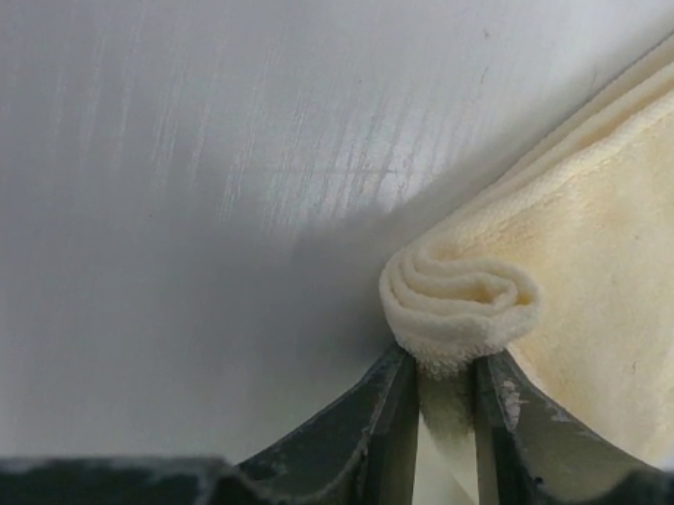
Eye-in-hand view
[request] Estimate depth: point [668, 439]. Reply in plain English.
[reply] 20.8 centimetres or so.
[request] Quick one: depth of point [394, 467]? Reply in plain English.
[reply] I'd say 10.1 centimetres.
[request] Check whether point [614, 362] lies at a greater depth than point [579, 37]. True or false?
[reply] true
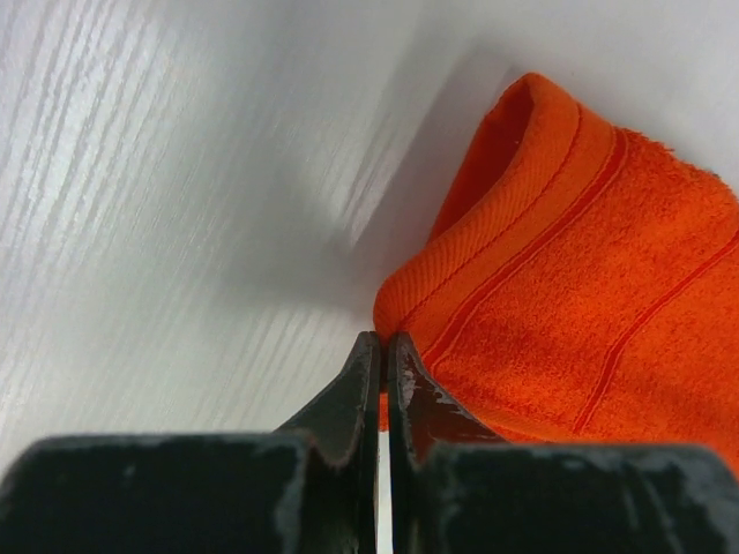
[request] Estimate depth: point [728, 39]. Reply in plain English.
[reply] 15.3 centimetres or so.
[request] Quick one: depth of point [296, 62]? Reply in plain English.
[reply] I'd say 12.4 centimetres.
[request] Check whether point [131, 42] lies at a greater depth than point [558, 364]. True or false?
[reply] false
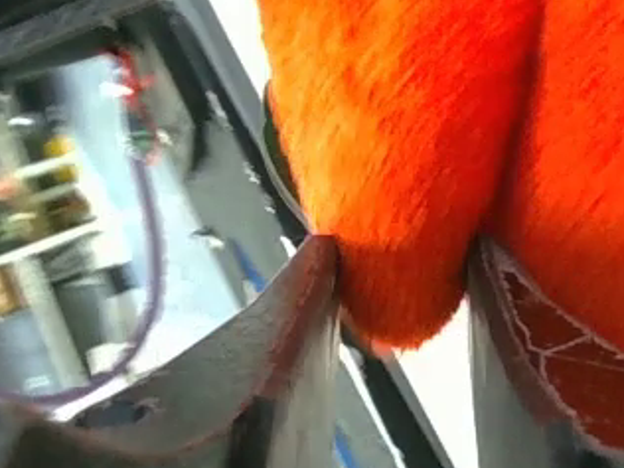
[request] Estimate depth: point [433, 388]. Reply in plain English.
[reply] 25.3 centimetres or so.
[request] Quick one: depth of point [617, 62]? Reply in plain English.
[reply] I'd say 10.0 centimetres.
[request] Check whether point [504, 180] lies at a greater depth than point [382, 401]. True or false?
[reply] false
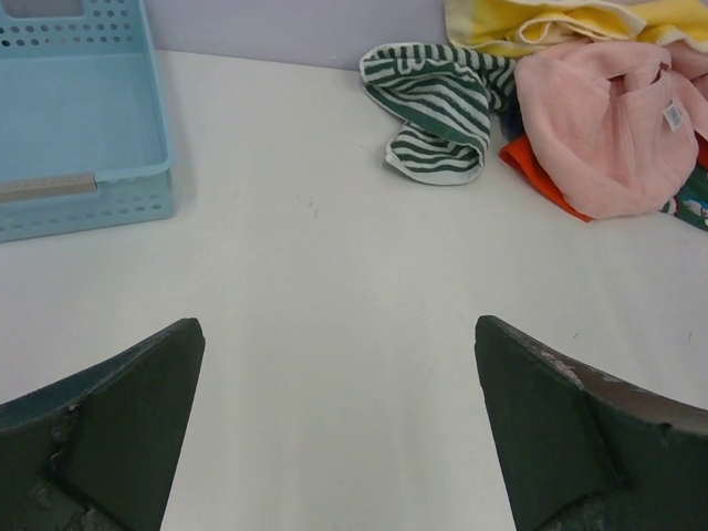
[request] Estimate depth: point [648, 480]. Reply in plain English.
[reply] 6.6 centimetres or so.
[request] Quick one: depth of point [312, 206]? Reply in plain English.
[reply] I'd say 51.7 centimetres.
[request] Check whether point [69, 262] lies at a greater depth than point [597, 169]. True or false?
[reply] false
